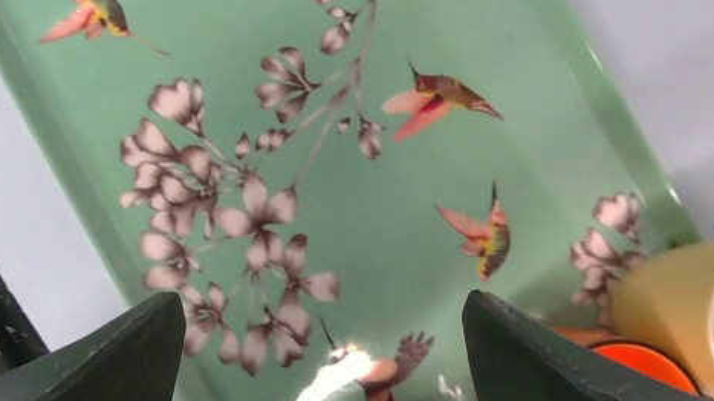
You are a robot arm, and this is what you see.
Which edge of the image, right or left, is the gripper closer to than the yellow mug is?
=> Left.
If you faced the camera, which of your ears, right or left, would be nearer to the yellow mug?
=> Left.
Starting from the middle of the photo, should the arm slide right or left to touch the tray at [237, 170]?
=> Left.
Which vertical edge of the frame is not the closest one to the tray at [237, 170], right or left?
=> Right.
